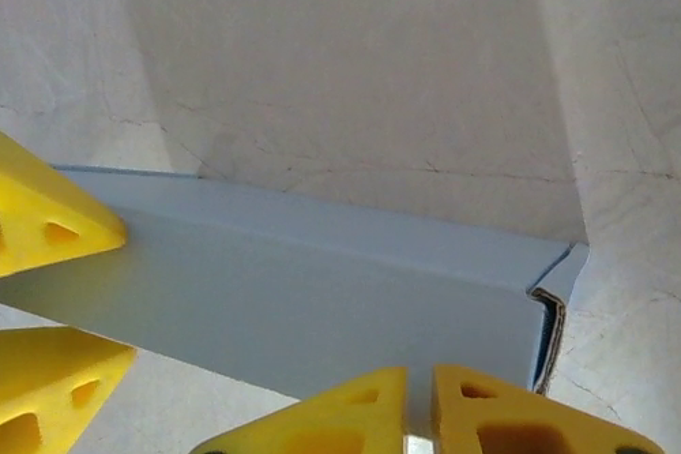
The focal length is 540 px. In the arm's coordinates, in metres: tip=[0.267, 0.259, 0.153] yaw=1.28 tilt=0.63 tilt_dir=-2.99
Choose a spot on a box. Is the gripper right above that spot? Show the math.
Box: pixel (335, 288)
Where the gripper would land: (518, 308)
Offset right in the image ≈ -0.019 m
Offset up in the image ≈ 0.017 m
Image right, in the arm's axes = (cos(yaw), sin(yaw)) = (cos(1.28), sin(1.28)) = (0.287, 0.958)
Image up, in the arm's axes = (-sin(yaw), cos(yaw)) = (-0.958, 0.287)
Move = offset right × image right + offset up × image up = -0.019 × (0.287, 0.958) + 0.017 × (-0.958, 0.287) = (-0.022, -0.013) m
Target = tip + move = (0.267, 0.259) + (-0.022, -0.013) = (0.245, 0.246) m
Distance to move = √((-0.022)² + (-0.013)²) = 0.026 m
Lined up (within 0.02 m)? 0.026 ≥ 0.02, so no
